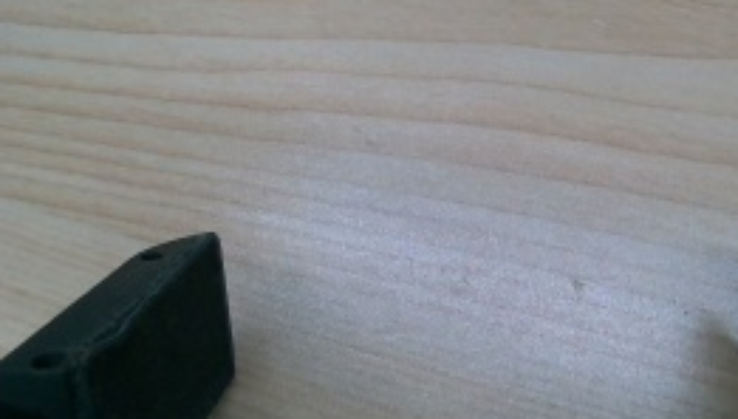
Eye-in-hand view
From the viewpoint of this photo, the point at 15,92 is 5.3 inches away.
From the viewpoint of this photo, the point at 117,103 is 5.2 inches away.
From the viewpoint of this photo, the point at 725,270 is 3.9 inches away.
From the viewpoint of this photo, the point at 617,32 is 5.1 inches away.
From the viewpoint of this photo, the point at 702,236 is 4.1 inches away.
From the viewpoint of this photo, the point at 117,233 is 4.6 inches away.
